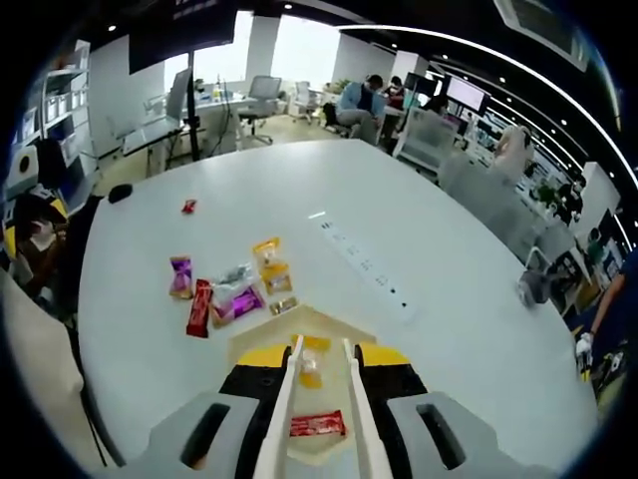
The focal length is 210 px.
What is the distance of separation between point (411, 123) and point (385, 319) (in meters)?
1.91

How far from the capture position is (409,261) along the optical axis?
428mm

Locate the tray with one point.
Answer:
(261, 344)

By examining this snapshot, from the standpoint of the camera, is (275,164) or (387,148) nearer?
(275,164)

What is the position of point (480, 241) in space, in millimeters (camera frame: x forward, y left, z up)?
(554, -522, 15)

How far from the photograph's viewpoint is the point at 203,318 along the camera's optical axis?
0.26 m

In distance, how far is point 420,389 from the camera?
60 millimetres

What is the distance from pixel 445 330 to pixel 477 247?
1.158 feet

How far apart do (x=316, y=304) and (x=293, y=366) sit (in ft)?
0.82

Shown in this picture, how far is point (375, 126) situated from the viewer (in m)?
2.09

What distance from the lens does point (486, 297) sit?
1.282 feet

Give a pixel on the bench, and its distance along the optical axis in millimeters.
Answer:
(430,300), 364 millimeters

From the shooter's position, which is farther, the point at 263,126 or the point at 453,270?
the point at 263,126

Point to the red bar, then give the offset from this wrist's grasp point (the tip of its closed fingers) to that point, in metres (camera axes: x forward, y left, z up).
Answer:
(319,425), offset (0.056, 0.015, -0.157)

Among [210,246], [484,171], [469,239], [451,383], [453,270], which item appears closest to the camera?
[451,383]

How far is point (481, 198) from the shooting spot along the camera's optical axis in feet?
2.41

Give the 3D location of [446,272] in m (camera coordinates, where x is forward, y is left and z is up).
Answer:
(0.425, -0.285, -0.061)

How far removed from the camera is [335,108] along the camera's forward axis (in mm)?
2136

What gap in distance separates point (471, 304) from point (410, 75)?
394.8cm

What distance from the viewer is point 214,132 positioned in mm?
1933
